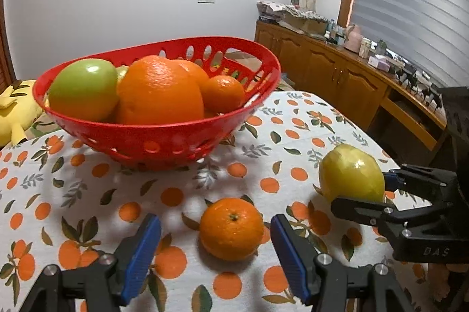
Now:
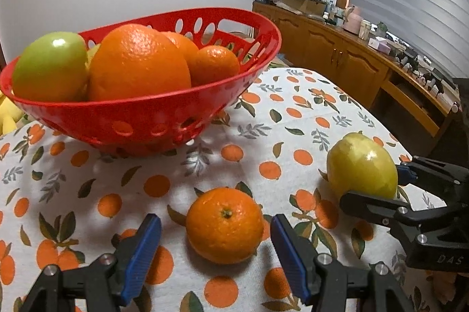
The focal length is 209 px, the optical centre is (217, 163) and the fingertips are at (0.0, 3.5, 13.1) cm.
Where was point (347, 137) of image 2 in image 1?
[337, 148]
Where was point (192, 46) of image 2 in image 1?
[203, 75]
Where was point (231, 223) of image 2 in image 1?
[237, 224]
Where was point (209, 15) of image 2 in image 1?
[217, 44]
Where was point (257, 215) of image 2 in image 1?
[259, 219]
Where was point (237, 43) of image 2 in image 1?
[243, 72]
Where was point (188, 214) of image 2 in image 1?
[201, 219]
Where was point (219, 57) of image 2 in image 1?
[227, 86]
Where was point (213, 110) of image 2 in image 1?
[223, 134]
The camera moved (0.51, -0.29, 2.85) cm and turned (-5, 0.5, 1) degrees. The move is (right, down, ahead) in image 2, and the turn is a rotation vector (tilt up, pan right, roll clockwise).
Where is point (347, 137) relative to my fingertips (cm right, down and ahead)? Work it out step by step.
In image 1: (337, 148)
Lens distortion: too large to triangulate
Depth: about 13.9 cm
Right of the camera: about 10.1 cm
Down from the camera: about -2.1 cm
Offset = (right, down, depth) - fingertips = (10.1, -2.1, 13.9) - (0.0, 3.5, 13.1) = (10.1, -5.6, 0.8) cm
Would the fingertips close on that exact spot? no
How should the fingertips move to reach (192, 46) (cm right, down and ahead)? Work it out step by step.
In image 1: (203, 75)
Lens distortion: too large to triangulate
Depth: about 19.6 cm
Right of the camera: about -2.6 cm
Down from the camera: about -12.4 cm
Offset = (right, down, depth) - fingertips = (-2.6, -12.4, 19.6) - (0.0, 3.5, 13.1) = (-2.6, -15.9, 6.5) cm
Would the fingertips close on that exact spot? no
